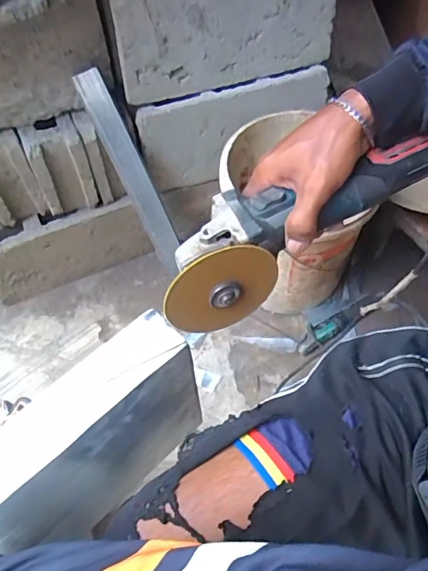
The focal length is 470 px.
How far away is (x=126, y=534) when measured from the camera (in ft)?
1.246

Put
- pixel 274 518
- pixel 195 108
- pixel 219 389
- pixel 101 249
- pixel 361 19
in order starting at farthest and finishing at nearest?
pixel 361 19, pixel 101 249, pixel 219 389, pixel 195 108, pixel 274 518

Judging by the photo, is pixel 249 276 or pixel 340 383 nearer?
pixel 249 276

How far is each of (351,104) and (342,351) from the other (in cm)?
23.2

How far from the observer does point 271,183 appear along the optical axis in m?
0.409

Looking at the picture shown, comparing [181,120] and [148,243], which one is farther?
[148,243]

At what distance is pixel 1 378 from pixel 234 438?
76.0 cm

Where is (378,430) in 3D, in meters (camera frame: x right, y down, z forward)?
(0.143, 0.126, 0.393)

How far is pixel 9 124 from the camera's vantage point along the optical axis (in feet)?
2.736

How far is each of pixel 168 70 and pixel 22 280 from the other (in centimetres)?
54.8

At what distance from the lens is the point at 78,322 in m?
1.076

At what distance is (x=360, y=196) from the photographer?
1.351ft

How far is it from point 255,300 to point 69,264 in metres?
0.760

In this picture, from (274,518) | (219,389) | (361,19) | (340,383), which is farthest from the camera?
(361,19)

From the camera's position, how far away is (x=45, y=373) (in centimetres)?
101.2

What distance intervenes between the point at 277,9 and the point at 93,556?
0.855 metres

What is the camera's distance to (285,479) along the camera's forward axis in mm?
376

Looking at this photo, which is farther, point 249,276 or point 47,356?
point 47,356

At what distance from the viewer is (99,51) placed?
0.848m

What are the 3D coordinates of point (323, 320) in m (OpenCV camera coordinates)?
(0.248, 0.080, 1.037)

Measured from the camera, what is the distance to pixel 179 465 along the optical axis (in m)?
0.408

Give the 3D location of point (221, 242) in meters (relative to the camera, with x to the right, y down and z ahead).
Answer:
(0.007, -0.036, 0.400)

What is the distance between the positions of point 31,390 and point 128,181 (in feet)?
1.566
